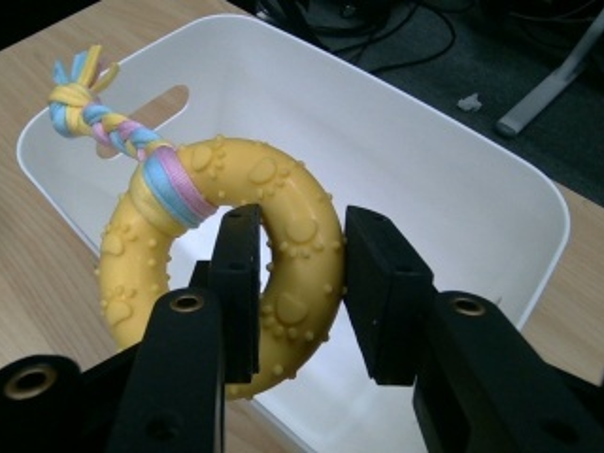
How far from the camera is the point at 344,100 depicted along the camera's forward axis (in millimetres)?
274

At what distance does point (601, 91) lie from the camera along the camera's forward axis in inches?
55.71

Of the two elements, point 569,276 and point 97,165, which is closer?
point 97,165

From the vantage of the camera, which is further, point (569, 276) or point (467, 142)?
point (569, 276)

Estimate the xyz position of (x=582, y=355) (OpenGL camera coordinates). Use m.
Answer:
(0.208, -0.096, -0.321)

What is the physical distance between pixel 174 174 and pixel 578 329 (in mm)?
348

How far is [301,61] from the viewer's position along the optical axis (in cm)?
27.5

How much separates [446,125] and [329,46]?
1368 millimetres

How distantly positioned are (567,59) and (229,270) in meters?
1.630

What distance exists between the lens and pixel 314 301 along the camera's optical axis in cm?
9.5

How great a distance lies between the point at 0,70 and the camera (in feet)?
1.470

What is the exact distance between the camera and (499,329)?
0.068 m

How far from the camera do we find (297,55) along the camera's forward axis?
275mm

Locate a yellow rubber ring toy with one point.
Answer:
(285, 255)

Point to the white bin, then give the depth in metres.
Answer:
(476,142), 0.232 metres

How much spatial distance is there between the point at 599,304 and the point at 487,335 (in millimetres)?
349

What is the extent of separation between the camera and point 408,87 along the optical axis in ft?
4.545

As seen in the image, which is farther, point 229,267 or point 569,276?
point 569,276

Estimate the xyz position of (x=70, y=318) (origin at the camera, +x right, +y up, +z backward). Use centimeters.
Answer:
(-18.2, -7.2, -30.8)
